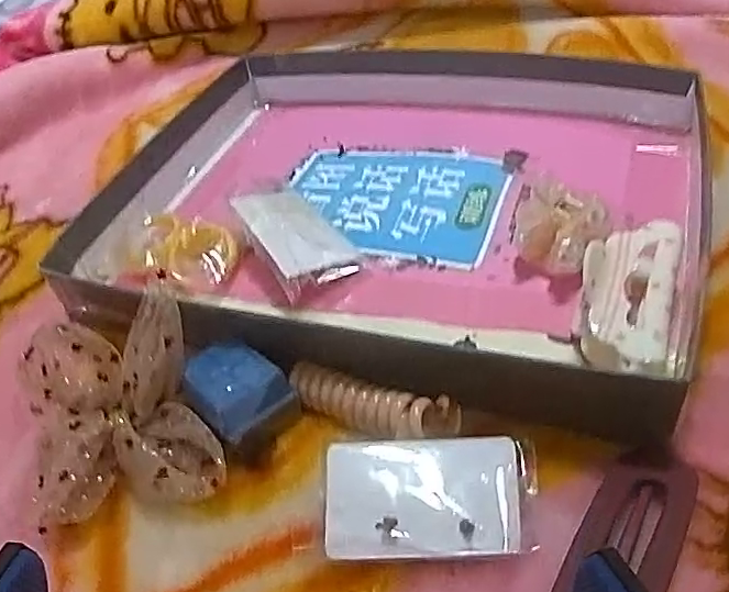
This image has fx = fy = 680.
Query: How far away does the point at (610,445) sit from the point where this was shot in centimetres?
Result: 22.9
Query: So how far away from us is the point at (683,46) in this picture in centimetres?
Result: 41.2
Query: Is the camera closer to the point at (521,245) than to the point at (717,456)? Return a boolean.
Result: false
Query: How far away from the viewer does the point at (423,296) sit in centimetres?
Result: 29.8
